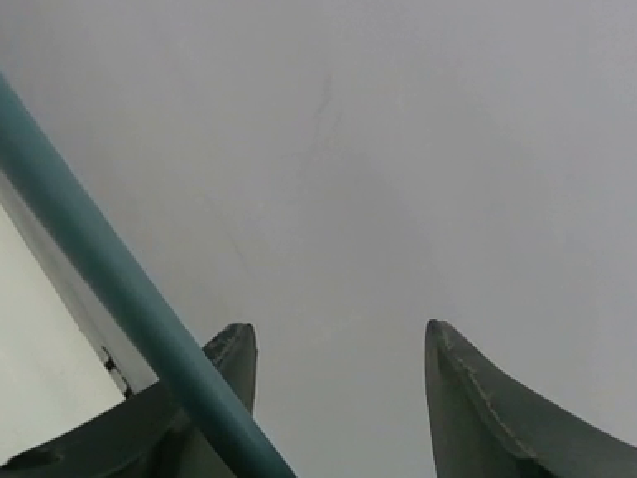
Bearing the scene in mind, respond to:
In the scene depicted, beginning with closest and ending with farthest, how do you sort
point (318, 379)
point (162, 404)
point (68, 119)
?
point (162, 404), point (68, 119), point (318, 379)

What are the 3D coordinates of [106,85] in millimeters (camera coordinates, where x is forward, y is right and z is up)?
(447, -145, 105)

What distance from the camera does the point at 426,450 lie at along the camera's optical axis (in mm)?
538

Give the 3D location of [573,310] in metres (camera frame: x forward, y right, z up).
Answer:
(0.451, 0.180, -0.050)

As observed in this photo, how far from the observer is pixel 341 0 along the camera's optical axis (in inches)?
15.45

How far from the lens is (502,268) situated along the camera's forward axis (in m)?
0.449

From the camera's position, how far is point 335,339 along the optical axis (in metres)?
0.506

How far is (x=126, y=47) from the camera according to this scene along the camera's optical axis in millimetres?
432

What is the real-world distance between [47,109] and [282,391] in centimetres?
28.4

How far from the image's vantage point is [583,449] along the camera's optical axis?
0.243 feet

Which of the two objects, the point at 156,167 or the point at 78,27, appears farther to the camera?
the point at 156,167

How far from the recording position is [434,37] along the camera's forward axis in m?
0.390

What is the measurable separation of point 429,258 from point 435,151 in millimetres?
80

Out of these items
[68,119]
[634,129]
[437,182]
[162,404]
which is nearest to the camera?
[162,404]

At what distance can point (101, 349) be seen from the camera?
50.1cm

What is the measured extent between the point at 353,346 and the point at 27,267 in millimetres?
242

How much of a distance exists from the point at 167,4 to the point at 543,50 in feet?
0.768

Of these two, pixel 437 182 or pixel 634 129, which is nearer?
pixel 634 129

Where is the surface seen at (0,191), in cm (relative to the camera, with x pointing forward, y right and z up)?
(43.3, -21.1, 3.2)

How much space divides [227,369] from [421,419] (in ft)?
1.448

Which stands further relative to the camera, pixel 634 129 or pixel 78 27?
pixel 78 27

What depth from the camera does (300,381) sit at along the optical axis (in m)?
0.532

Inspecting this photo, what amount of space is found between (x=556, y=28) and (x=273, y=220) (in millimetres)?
224
